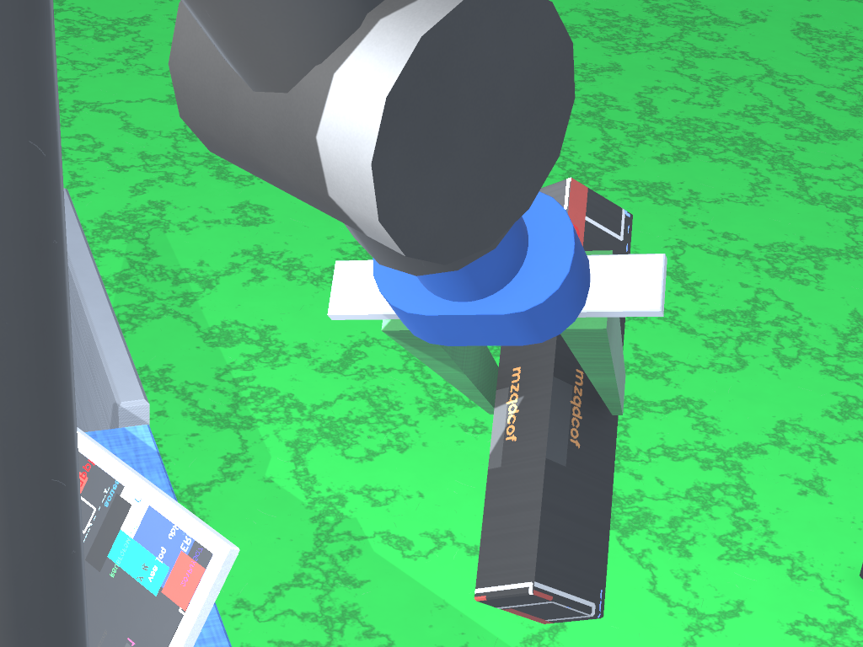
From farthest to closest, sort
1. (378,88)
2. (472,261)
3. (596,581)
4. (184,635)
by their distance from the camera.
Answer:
(184,635) → (596,581) → (472,261) → (378,88)

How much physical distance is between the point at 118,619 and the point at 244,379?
69.69 inches

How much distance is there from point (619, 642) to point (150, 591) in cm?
135.7

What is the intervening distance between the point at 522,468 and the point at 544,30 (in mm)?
266

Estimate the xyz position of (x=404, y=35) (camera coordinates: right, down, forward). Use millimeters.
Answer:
(-7, -77, 423)

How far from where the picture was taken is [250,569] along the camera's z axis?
221.8 cm

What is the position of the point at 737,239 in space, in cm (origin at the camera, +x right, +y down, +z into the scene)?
(63.2, -17.3, 328.1)

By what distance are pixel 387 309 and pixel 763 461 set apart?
6.676 ft

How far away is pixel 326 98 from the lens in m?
0.435

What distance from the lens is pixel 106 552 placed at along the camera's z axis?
35.65 inches

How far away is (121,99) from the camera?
12.073 feet

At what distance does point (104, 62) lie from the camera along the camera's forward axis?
387.8 centimetres

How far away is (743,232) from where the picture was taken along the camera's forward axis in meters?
3.316

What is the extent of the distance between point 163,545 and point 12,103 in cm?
51.2

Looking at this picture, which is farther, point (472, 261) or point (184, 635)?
point (184, 635)

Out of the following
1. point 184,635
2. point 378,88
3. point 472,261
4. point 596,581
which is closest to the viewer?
point 378,88

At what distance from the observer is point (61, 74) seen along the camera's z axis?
3.788 meters

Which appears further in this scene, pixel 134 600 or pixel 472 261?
pixel 134 600

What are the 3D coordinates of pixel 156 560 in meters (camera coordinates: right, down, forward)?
(-0.153, 0.132, 0.883)

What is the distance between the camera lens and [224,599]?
215.7 centimetres

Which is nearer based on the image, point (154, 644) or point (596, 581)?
point (596, 581)

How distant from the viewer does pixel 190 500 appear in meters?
2.346

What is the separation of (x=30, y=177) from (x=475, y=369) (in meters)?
0.292
